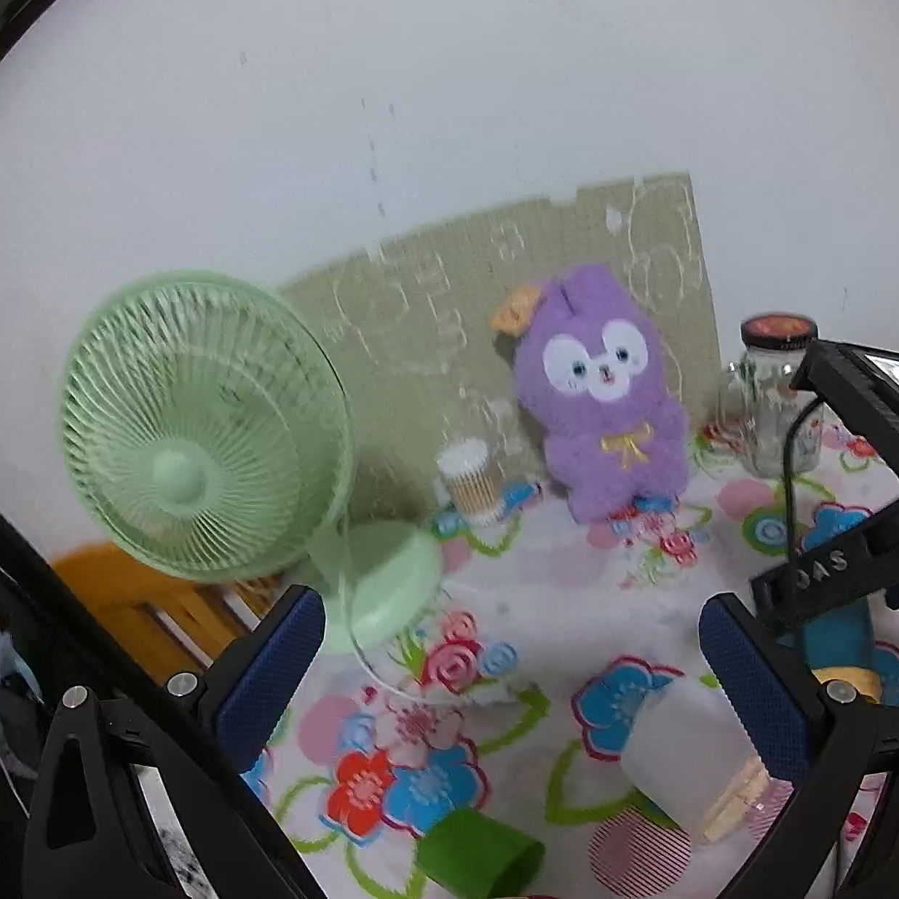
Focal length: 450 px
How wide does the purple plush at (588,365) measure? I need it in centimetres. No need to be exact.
Probably around 13 centimetres.
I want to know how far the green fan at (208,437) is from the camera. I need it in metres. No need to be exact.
It's 0.21 metres away.
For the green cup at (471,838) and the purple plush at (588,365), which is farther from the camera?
The purple plush is deeper.
